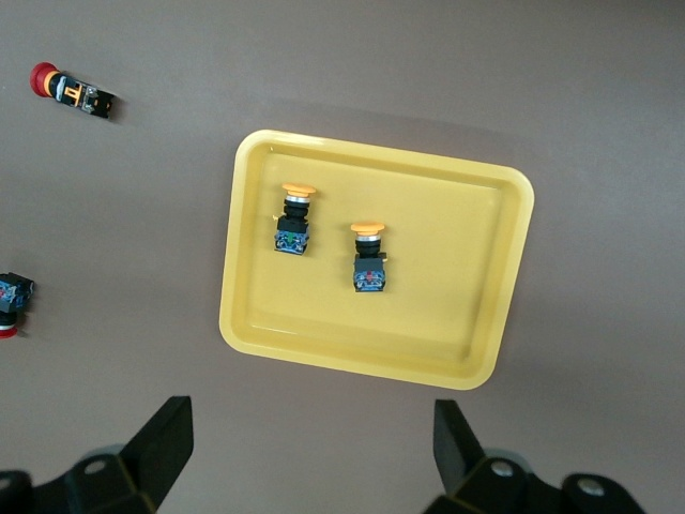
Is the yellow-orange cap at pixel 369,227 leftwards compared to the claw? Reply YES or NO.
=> NO
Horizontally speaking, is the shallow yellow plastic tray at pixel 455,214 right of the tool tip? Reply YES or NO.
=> YES
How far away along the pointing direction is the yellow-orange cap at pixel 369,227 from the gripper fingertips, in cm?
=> ~30.7 centimeters
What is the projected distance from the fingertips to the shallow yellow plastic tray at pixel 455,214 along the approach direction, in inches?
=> ~13.0 inches
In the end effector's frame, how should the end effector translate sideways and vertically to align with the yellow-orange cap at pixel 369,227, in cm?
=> 4.1 centimeters right and 5.9 centimeters up
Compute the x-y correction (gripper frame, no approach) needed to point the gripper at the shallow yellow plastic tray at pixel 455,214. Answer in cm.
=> 14.2 centimeters right and 7.3 centimeters up
